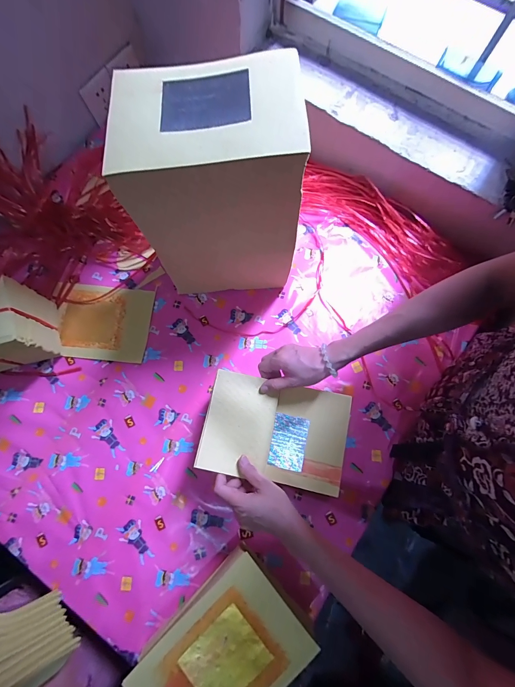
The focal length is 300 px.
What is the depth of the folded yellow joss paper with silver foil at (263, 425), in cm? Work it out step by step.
Opposite edges: (204, 418), (345, 447)
True span ≈ 23.5 cm
Span in the image = √((345 − 204)² + (447 − 418)²) = 144 px
Distance = focal length × true span ÷ span in the image = 300 × 23.5 ÷ 144 = 49.0 cm
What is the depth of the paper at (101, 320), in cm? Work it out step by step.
Opposite edges: (60, 318), (149, 328)
True span ≈ 18.7 cm
Span in the image = √((149 − 60)² + (328 − 318)²) = 90 px
Distance = focal length × true span ÷ span in the image = 300 × 18.7 ÷ 90 = 62.3 cm
